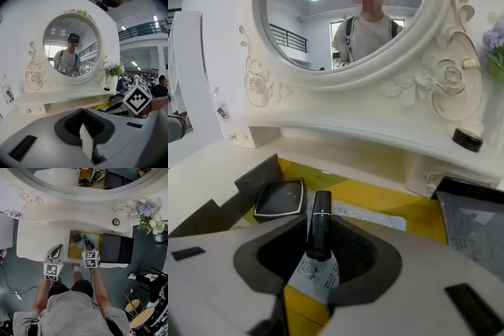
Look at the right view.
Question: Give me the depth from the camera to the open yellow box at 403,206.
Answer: 5.2 in

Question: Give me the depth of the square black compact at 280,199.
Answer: 5.6 in

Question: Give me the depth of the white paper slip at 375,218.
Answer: 5.7 in

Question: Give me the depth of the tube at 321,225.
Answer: 4.2 in

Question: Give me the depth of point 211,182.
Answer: 7.3 in

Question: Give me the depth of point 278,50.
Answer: 8.8 in

